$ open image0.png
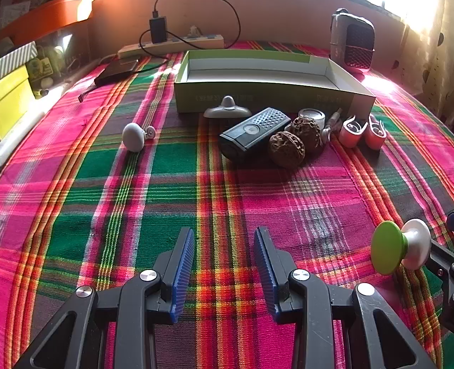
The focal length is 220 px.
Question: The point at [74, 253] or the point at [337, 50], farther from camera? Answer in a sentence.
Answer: Given the point at [74, 253] and the point at [337, 50], the farther one from the lens is the point at [337, 50].

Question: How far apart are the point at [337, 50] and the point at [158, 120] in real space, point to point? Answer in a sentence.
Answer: Measured in 3D, the distance from the point at [337, 50] to the point at [158, 120] is 38.2 cm.

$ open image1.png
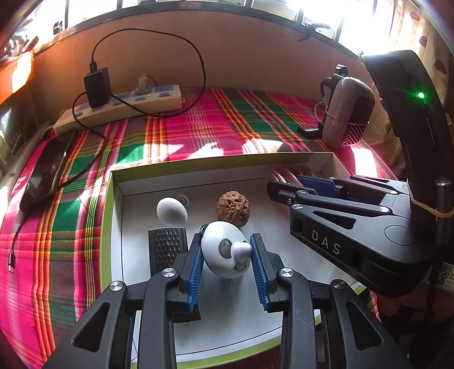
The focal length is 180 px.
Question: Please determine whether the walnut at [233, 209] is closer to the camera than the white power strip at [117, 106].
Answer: Yes.

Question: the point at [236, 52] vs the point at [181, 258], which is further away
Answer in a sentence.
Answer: Of the point at [236, 52] and the point at [181, 258], the more remote from the camera is the point at [236, 52].

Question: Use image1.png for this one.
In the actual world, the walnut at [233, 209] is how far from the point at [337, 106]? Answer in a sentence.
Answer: In the real scene, the walnut at [233, 209] and the point at [337, 106] are separated by 23.3 cm, point to point.

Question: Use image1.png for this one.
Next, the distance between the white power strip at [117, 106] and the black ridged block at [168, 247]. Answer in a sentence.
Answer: The segment joining the white power strip at [117, 106] and the black ridged block at [168, 247] has a length of 25.6 cm.

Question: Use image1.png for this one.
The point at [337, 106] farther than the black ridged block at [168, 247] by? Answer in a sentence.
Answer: The point at [337, 106] is more remote from the camera than the black ridged block at [168, 247] by 11.0 cm.

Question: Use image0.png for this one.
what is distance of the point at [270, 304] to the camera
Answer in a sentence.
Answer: Judging by eye, the point at [270, 304] is 7.3 cm from the camera.

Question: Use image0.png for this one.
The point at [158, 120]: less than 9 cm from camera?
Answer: No.

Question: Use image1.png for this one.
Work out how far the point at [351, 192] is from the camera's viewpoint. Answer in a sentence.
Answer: The distance between the camera and the point at [351, 192] comes out to 12.7 cm.

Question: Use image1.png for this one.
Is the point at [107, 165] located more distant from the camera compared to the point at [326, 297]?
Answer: Yes.

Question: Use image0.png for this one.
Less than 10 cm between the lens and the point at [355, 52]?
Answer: No.

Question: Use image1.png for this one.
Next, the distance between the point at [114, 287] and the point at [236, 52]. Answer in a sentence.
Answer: The point at [236, 52] lies at a distance from the point at [114, 287] of about 44.1 cm.

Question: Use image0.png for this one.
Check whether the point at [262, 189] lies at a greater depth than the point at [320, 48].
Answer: No.

